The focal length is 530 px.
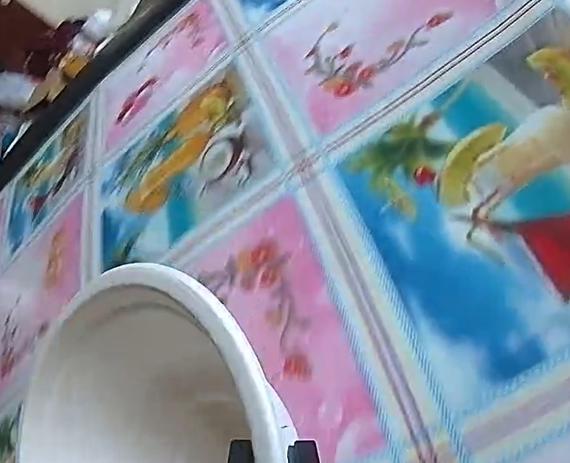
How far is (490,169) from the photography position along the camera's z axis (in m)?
0.182

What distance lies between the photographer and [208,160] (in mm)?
292

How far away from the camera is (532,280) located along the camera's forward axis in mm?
153

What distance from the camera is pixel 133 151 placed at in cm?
35.8

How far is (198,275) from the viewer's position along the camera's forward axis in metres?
0.246

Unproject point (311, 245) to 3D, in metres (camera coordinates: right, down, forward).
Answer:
(0.011, 0.006, 0.214)

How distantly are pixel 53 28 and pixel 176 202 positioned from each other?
2235mm

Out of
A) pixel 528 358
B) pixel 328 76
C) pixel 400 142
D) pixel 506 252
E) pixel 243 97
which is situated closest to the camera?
pixel 528 358

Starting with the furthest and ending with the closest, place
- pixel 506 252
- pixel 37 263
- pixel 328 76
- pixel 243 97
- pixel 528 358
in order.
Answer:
1. pixel 37 263
2. pixel 243 97
3. pixel 328 76
4. pixel 506 252
5. pixel 528 358

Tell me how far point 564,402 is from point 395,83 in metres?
0.159

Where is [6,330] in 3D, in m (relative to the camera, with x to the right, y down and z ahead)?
(-0.212, 0.069, 0.361)

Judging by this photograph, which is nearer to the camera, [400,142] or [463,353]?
[463,353]

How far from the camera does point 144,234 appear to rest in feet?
0.965

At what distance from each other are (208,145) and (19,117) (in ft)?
7.201

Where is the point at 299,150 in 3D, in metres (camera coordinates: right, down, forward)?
(0.007, -0.038, 0.250)

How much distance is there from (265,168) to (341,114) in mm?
44

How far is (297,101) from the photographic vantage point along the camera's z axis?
0.272 metres

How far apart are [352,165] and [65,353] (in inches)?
5.38

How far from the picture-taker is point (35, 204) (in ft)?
1.450

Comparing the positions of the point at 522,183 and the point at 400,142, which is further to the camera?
the point at 400,142

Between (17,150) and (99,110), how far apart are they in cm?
19.4

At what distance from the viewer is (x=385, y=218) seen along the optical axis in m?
0.200

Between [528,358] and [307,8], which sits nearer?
[528,358]
